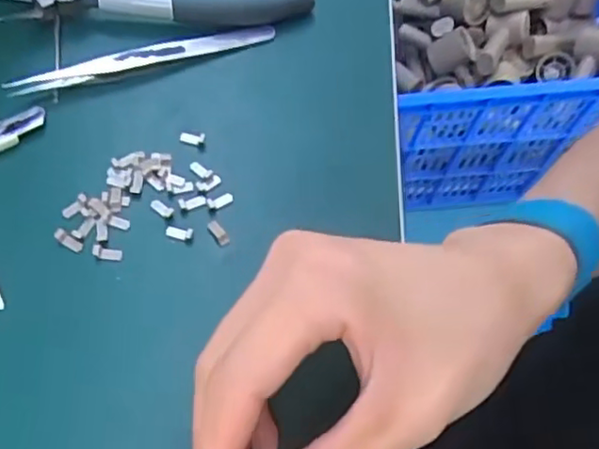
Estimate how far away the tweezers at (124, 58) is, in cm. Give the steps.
Opposite edges: (5, 91), (275, 29)
True size across the line of sight: about 13.2 cm
Size in the image = sqrt((275 - 5)^2 + (91 - 29)^2) = 277 px
Focal length: about 620 px
Distance = focal length * true size / size in the image = 620 * 13.2 / 277 = 29.5 cm
